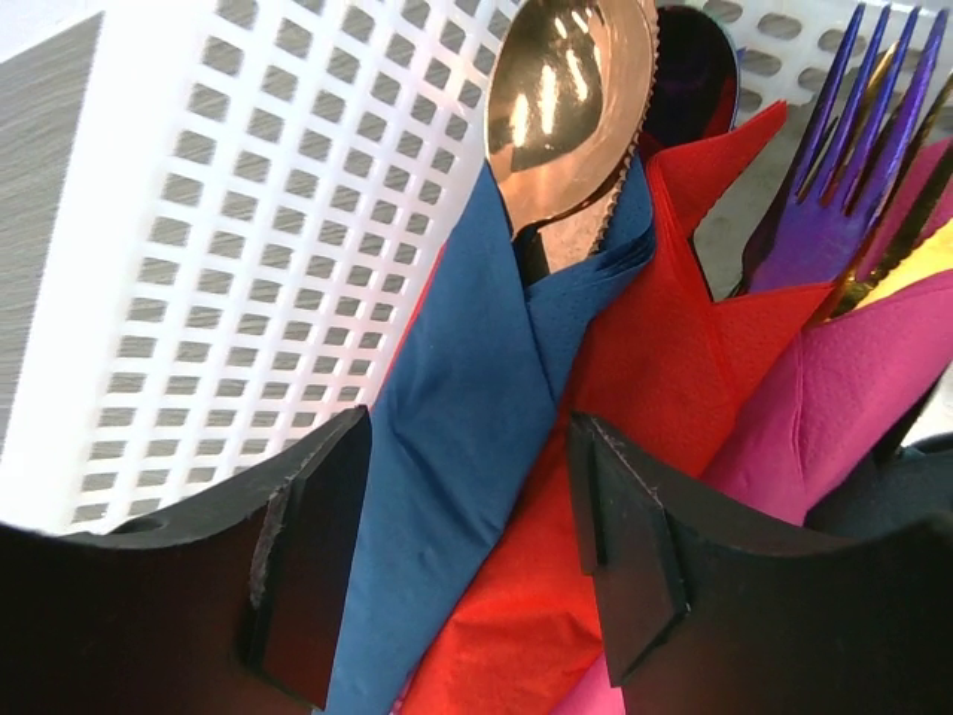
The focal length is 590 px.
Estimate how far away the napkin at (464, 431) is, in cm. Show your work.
Actual size: about 4.4 cm
Endpoints: (382, 392), (530, 462)
Apparent size = sqrt((530 - 382)^2 + (462 - 392)^2) = 164 px
Depth = focal length * actual size / apparent size = 590 * 4.4 / 164 = 15.8 cm
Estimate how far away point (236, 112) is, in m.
0.13
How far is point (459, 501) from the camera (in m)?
0.15
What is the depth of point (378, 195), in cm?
16.5
